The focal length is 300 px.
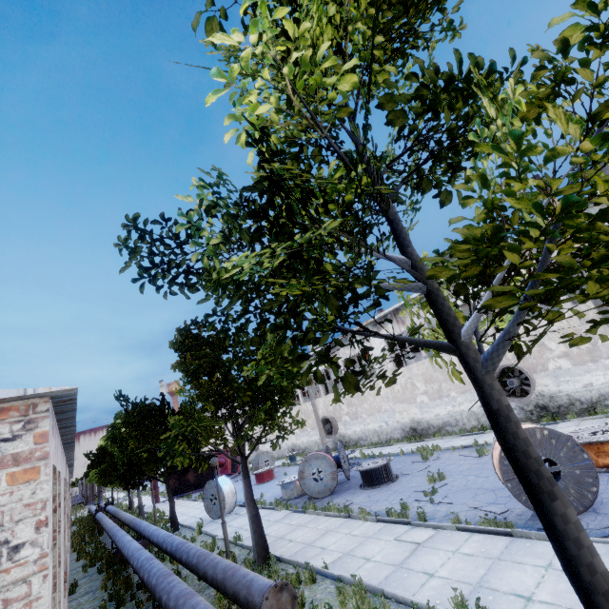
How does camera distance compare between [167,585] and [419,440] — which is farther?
[419,440]

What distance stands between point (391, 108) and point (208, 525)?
67.2ft

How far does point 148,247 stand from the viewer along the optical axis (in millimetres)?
3855

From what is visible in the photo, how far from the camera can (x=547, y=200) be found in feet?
10.00

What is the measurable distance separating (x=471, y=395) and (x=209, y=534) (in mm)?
17327

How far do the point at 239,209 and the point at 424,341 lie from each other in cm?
297

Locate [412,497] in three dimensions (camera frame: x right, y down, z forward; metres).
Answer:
(4.20, 7.49, 11.84)

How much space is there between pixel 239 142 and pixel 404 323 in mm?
22713

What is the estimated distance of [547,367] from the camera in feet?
55.6

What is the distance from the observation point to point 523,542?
273 inches

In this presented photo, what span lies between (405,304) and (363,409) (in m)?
24.7

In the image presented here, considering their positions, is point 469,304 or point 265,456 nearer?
point 469,304

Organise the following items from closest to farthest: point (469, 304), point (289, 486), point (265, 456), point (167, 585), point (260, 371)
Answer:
point (260, 371) → point (469, 304) → point (167, 585) → point (289, 486) → point (265, 456)

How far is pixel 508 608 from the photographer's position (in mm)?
5246

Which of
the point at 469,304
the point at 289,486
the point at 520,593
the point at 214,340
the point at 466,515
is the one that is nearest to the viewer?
the point at 469,304

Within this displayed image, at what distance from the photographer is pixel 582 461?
7.51m

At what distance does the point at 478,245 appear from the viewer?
2.71 m

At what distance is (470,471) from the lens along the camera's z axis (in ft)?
41.9

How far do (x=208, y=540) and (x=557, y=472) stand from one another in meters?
14.3

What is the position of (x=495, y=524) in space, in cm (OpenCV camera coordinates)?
(482, 557, 770)

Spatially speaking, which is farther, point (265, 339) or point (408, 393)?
point (408, 393)

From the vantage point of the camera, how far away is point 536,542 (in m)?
6.79

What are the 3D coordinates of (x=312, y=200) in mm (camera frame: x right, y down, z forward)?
(105, -1356, 3963)
